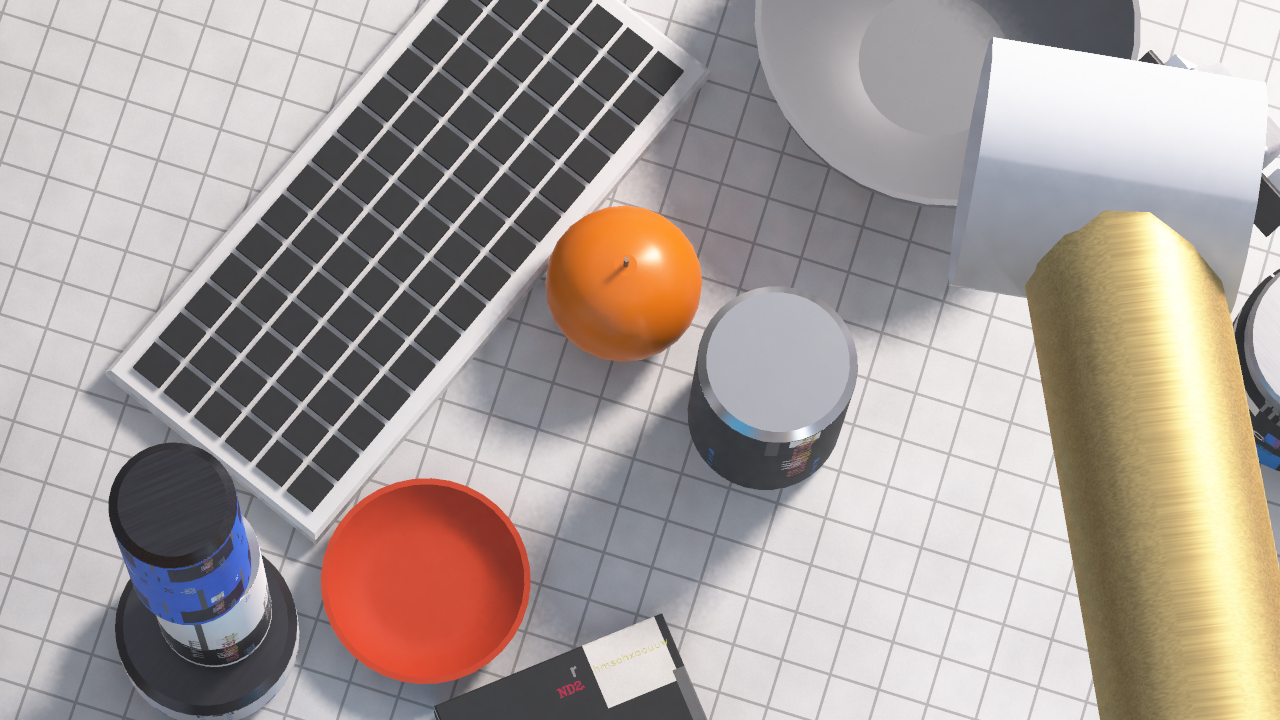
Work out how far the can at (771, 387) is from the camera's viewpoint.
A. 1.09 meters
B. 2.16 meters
B
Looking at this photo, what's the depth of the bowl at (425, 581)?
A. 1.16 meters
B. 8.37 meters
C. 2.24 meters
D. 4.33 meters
C
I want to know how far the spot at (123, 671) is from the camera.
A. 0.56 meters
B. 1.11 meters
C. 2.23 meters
C
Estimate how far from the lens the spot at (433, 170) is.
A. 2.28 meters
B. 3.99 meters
A
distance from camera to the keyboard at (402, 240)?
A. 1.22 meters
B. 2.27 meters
B
